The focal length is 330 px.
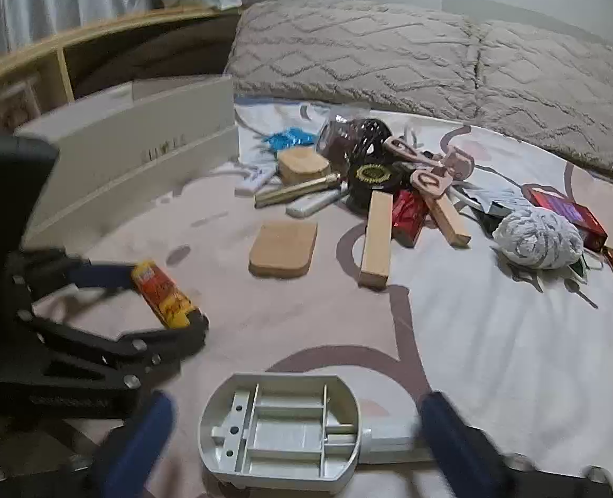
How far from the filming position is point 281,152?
1.202 feet

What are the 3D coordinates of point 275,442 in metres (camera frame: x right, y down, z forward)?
(-0.012, 0.075, 0.112)

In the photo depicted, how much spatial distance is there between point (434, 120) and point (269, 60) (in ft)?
1.673

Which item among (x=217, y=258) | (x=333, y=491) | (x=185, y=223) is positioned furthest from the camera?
(x=185, y=223)

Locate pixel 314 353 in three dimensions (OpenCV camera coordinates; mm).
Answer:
(4, 53, 161)

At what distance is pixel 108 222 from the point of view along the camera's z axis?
0.295 m

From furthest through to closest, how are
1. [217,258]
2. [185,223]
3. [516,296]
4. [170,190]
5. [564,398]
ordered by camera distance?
1. [170,190]
2. [185,223]
3. [217,258]
4. [516,296]
5. [564,398]

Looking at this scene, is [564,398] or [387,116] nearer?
[564,398]

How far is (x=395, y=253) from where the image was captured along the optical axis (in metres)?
0.227

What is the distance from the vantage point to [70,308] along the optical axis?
196mm

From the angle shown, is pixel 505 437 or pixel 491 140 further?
pixel 491 140

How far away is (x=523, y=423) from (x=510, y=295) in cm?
9.2

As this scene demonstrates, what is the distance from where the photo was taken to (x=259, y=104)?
24.08 inches

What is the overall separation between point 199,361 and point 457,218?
214mm

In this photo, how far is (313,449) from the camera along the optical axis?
106 millimetres

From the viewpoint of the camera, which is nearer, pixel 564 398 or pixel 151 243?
pixel 564 398

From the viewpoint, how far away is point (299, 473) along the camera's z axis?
10.3 cm

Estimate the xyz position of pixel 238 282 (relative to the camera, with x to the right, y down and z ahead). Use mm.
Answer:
(-45, 21, 211)

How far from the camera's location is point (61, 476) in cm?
5.1

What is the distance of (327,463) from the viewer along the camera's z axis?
0.344ft

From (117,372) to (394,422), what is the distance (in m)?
0.118

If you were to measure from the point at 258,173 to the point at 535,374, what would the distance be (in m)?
0.317

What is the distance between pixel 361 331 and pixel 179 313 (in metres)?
0.105
